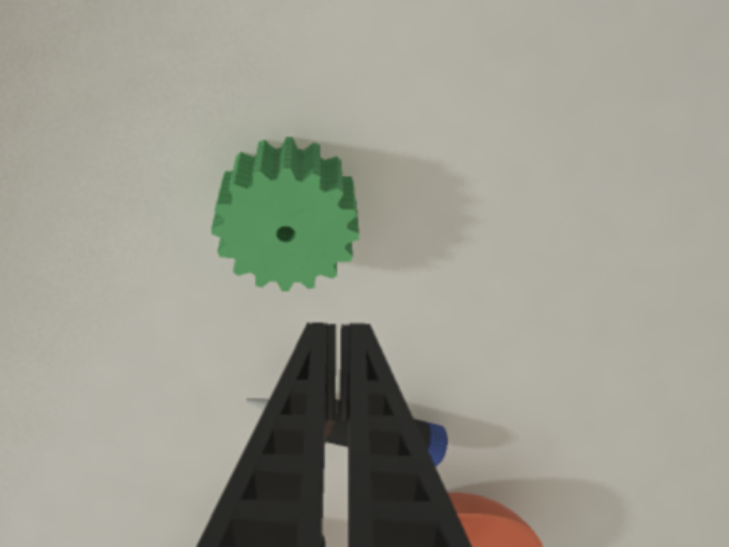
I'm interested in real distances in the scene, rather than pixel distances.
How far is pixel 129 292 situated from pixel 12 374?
68 mm

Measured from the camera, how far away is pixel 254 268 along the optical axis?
0.211 meters

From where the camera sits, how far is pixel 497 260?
0.792 feet

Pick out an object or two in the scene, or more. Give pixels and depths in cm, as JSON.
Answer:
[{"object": "gear", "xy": [286, 202], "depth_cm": 19.7}, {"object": "bowl", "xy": [488, 528], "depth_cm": 34.0}]

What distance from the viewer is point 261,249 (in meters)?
0.207

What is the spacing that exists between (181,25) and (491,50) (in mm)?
90

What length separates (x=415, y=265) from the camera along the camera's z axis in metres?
0.241

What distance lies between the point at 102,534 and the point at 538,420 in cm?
22.5

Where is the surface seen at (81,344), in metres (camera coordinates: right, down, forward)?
(-0.111, 0.028, 0.255)

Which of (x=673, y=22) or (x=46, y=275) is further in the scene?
(x=46, y=275)

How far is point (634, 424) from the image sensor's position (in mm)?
302

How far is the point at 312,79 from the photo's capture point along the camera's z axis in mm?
197

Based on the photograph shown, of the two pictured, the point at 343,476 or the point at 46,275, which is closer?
the point at 46,275

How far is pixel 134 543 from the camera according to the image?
1.110 ft

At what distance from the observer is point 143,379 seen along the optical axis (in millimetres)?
268

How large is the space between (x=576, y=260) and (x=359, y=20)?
0.119 m

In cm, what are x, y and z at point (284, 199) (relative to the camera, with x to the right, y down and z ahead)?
(-2.4, -2.2, 19.7)
